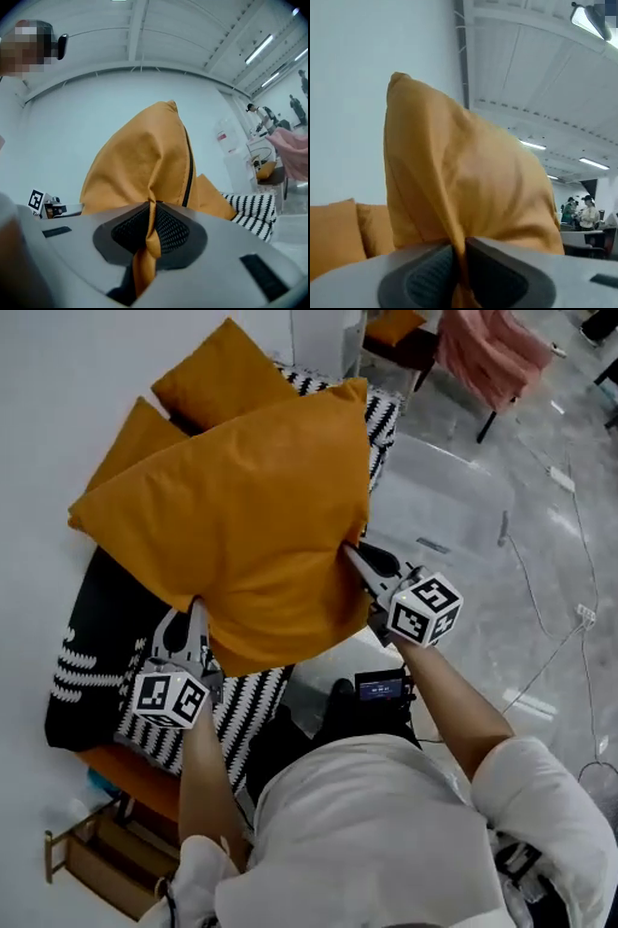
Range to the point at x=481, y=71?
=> 7.2 ft
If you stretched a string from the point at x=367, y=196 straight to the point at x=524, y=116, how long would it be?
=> 10.0 ft
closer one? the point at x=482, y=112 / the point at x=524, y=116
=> The point at x=524, y=116
